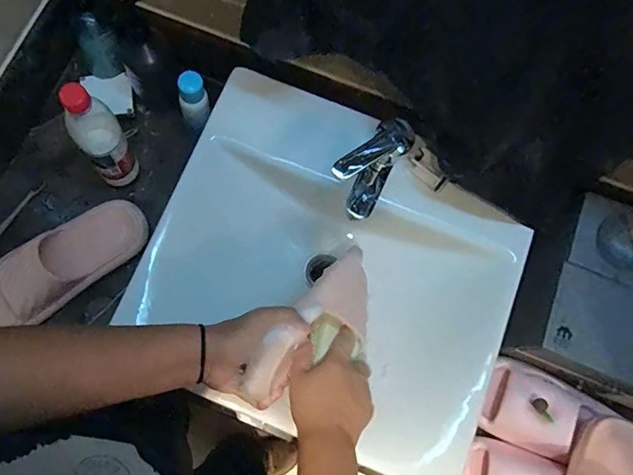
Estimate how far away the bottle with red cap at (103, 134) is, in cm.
60.0
